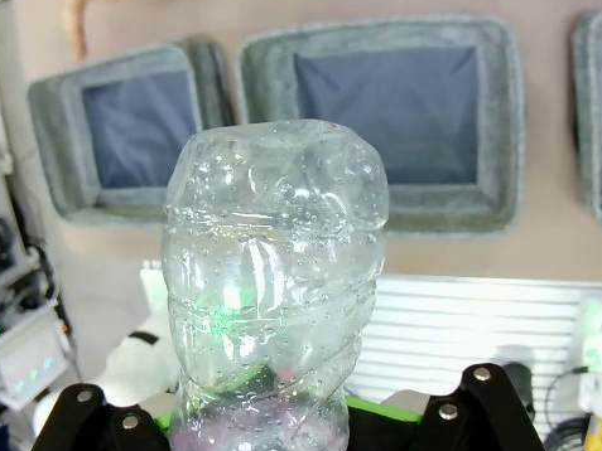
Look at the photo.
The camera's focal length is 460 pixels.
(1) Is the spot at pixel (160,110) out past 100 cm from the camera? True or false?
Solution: False
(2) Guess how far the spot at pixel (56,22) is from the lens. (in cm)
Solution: 59.8 cm
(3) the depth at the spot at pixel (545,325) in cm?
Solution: 69.0 cm
